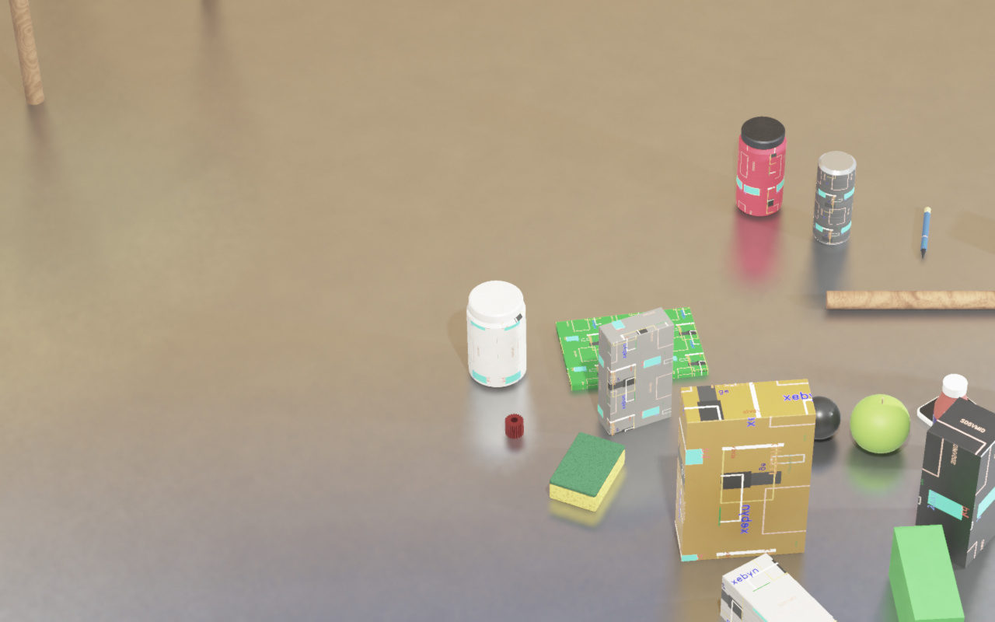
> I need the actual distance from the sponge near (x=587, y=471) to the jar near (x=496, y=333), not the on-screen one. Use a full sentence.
The vector from the sponge near (x=587, y=471) to the jar near (x=496, y=333) has a length of 0.23 meters.
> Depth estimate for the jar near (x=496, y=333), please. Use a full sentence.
In this image, the depth of the jar near (x=496, y=333) is roughly 3.46 meters.
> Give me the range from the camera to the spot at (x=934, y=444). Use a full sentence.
Seen from the camera, the spot at (x=934, y=444) lies at a depth of 3.18 meters.
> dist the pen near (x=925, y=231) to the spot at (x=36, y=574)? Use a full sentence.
Between the pen near (x=925, y=231) and the spot at (x=36, y=574), the distance is 1.34 meters.
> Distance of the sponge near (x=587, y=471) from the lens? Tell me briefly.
The depth of the sponge near (x=587, y=471) is 3.37 meters.
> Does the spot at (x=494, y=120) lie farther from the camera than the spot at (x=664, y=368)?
Yes.
